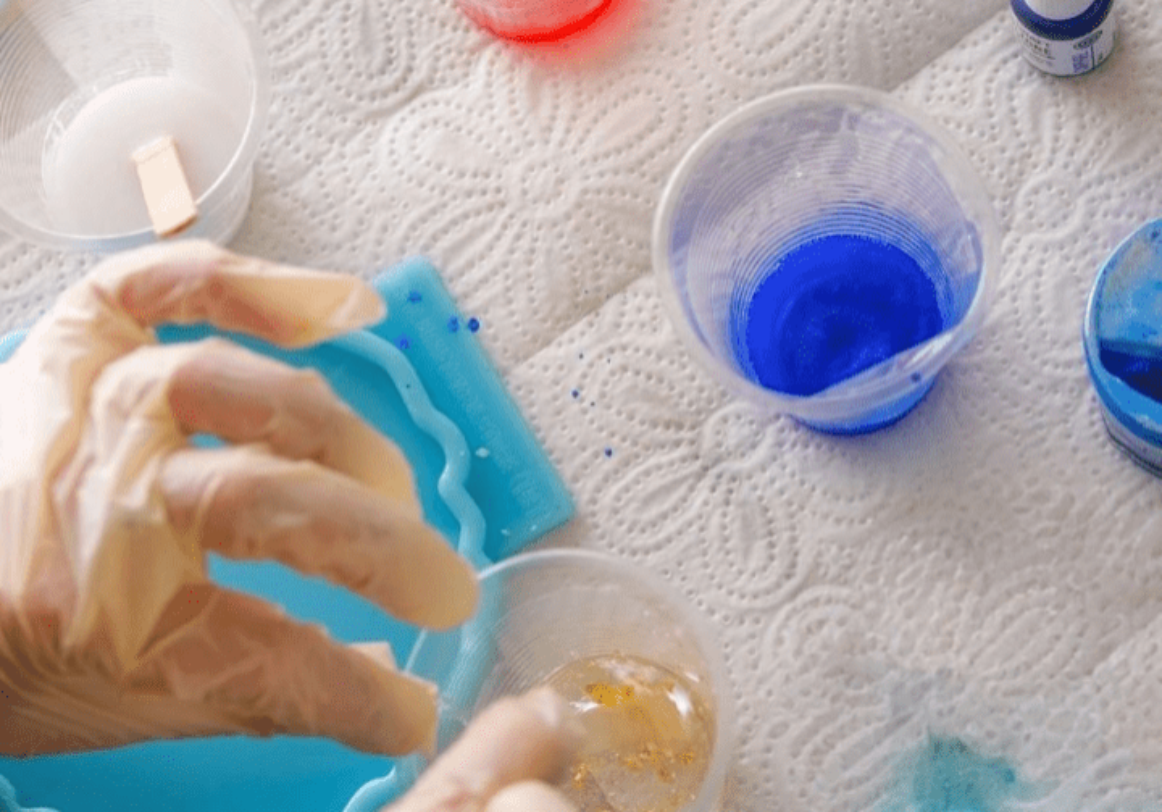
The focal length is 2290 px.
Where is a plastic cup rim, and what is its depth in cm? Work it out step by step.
Pixel: (843, 391)
Edge pixels: (749, 104), (904, 394)
Apparent size = sqrt((904 - 749)^2 + (394 - 104)^2) = 329 px
Physical size: about 6.8 cm
Depth = focal length * physical size / apparent size = 2290 * 6.8 / 329 = 47.3 cm
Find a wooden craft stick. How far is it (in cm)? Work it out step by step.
Pixel: (165, 186)
Edge pixels: (154, 141), (176, 233)
Apparent size = sqrt((176 - 154)^2 + (233 - 141)^2) = 95 px
Physical size: about 2.1 cm
Depth = focal length * physical size / apparent size = 2290 * 2.1 / 95 = 50.6 cm
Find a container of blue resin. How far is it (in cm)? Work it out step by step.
Pixel: (825, 254)
Edge pixels: (715, 125), (932, 383)
Apparent size = sqrt((932 - 715)^2 + (383 - 125)^2) = 337 px
Physical size: about 7.2 cm
Depth = focal length * physical size / apparent size = 2290 * 7.2 / 337 = 48.9 cm
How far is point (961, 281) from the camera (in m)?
0.480
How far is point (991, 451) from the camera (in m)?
0.496
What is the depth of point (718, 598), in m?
0.496
